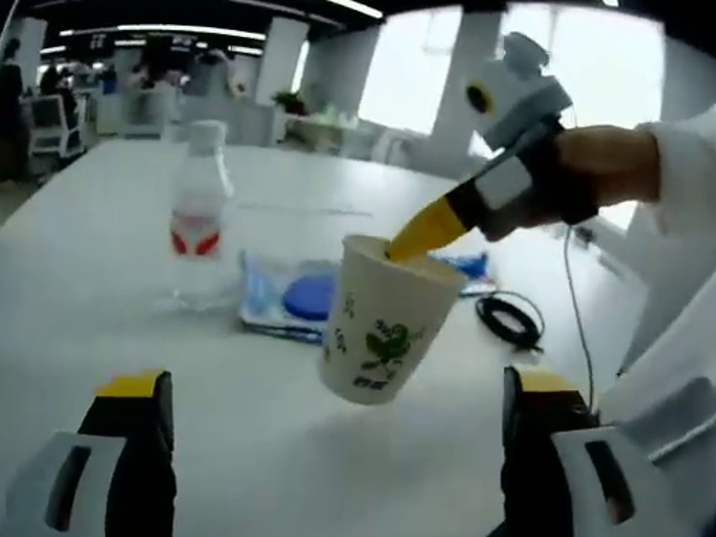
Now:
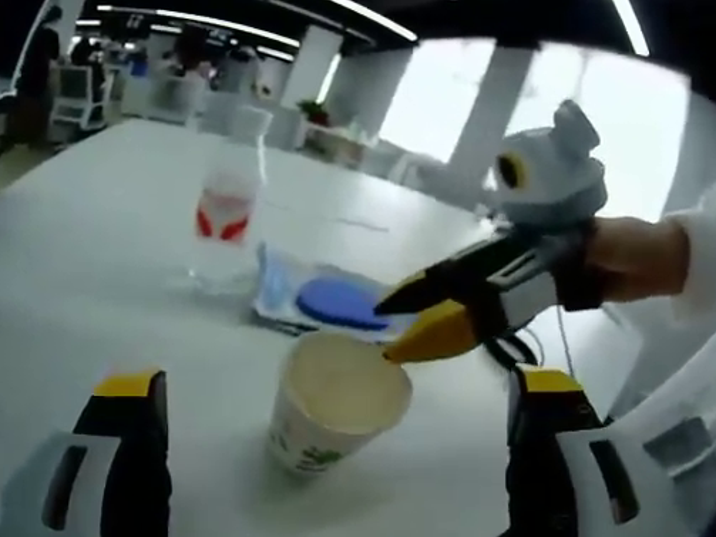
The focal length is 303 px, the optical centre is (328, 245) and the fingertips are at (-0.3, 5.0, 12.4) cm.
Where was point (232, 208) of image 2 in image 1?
[201, 225]
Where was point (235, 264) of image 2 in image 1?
[216, 276]
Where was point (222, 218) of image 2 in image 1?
[195, 235]
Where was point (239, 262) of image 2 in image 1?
[221, 274]
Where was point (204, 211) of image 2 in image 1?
[176, 230]
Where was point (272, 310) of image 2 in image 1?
[258, 316]
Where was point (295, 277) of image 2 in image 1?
[279, 279]
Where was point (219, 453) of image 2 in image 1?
[222, 463]
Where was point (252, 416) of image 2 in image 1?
[250, 423]
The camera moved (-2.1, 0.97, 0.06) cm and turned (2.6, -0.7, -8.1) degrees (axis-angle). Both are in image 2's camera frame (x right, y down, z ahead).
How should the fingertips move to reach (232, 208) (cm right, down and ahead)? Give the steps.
In image 1: (201, 225)
Lens distortion: too large to triangulate
Depth ≈ 24.0 cm
Right of the camera ≈ -7.9 cm
Down from the camera ≈ -3.0 cm
From the fingertips = (right, down, depth) - fingertips = (-7.9, -3.0, 24.0) - (-0.3, 5.0, 12.4) = (-7.6, -8.0, 11.6) cm
Between the fingers? no
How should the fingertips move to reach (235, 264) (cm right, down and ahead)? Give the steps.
In image 1: (216, 276)
Lens distortion: too large to triangulate
Depth ≈ 27.6 cm
Right of the camera ≈ -8.7 cm
Down from the camera ≈ 1.8 cm
From the fingertips = (right, down, depth) - fingertips = (-8.7, 1.8, 27.6) - (-0.3, 5.0, 12.4) = (-8.4, -3.2, 15.2) cm
Between the fingers? no
